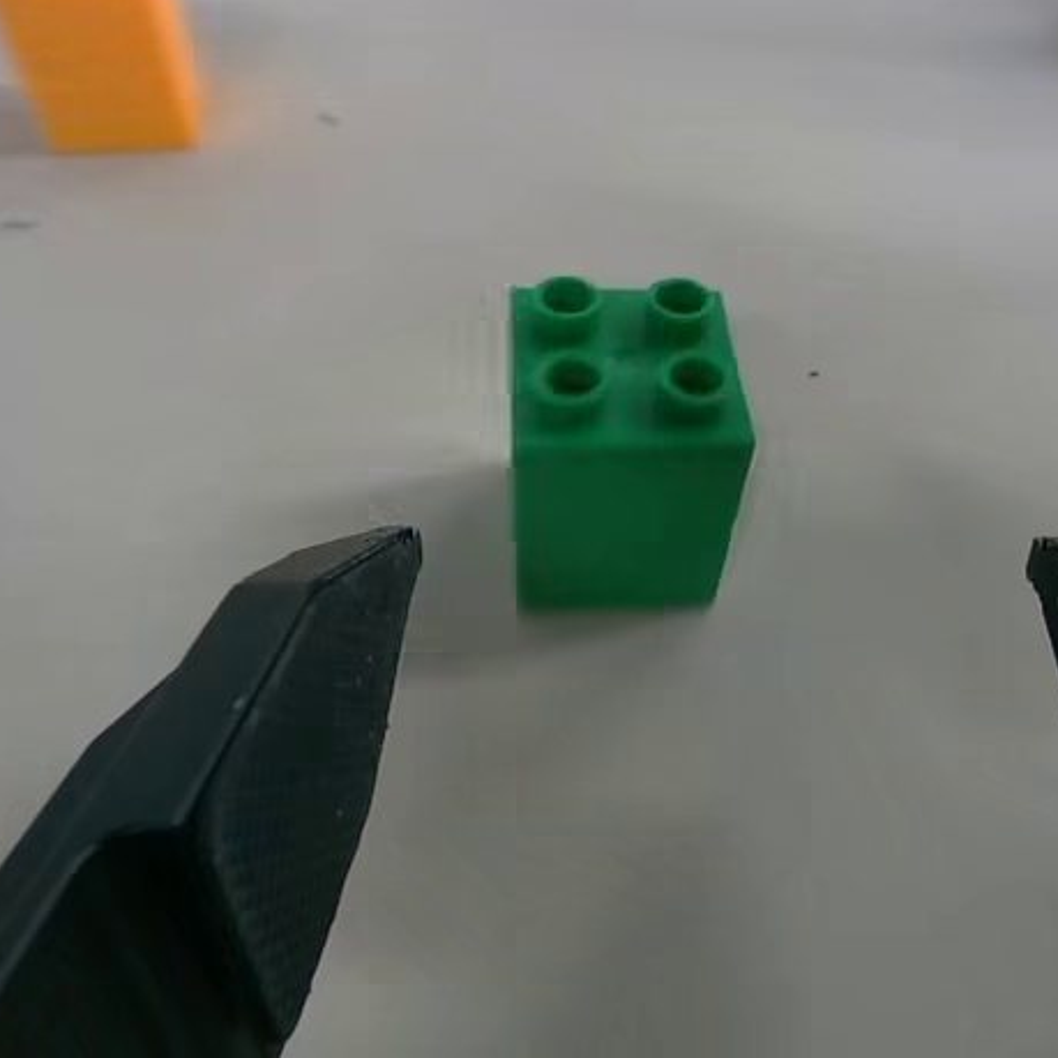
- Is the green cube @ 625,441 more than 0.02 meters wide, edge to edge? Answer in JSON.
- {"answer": true}
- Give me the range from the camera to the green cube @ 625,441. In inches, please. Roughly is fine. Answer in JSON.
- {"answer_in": 5}
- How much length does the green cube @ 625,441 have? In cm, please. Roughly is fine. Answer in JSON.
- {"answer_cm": 5}
